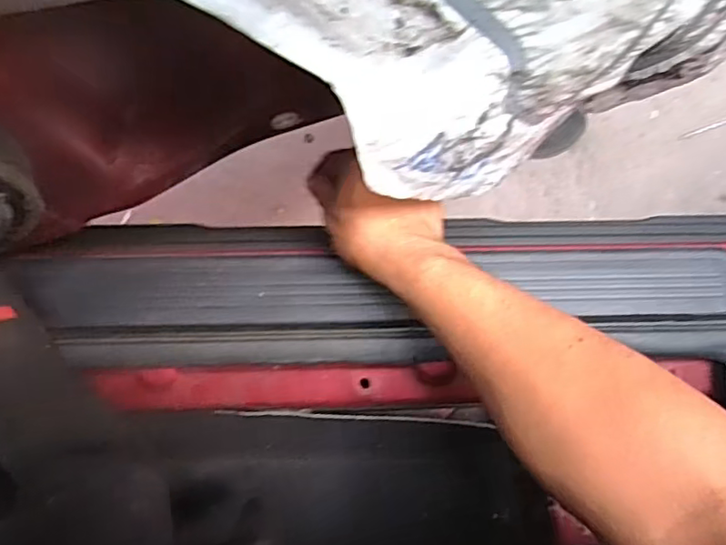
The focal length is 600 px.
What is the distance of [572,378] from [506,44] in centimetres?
15.6

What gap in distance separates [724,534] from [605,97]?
11.84 inches

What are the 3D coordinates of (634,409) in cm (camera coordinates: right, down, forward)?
(12.1, 6.1, 25.5)

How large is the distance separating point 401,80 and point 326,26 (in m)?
0.05

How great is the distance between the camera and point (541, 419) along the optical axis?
11.37 inches

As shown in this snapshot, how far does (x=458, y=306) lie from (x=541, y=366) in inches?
2.50

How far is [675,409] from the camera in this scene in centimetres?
24.7

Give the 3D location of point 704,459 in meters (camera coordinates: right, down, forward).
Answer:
(0.141, 0.077, 0.231)

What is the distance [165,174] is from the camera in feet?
1.47

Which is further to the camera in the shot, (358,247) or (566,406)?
(358,247)

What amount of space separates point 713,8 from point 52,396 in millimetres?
500

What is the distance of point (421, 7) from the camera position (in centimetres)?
21.4

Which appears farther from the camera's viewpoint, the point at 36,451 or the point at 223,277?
the point at 223,277

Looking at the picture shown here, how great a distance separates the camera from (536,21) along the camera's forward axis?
242 millimetres

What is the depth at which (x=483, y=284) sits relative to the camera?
34.7 cm

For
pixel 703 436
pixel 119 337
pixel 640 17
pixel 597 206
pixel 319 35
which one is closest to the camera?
pixel 319 35

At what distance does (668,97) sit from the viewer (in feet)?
2.90

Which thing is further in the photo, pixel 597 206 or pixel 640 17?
pixel 597 206

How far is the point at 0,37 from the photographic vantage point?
308 mm

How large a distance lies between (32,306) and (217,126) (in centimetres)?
18.0

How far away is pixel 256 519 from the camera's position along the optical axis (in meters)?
0.49

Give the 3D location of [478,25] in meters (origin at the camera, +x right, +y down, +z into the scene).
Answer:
(0.045, -0.095, 0.232)

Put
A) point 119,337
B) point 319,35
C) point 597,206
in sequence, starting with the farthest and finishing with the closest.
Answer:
1. point 597,206
2. point 119,337
3. point 319,35
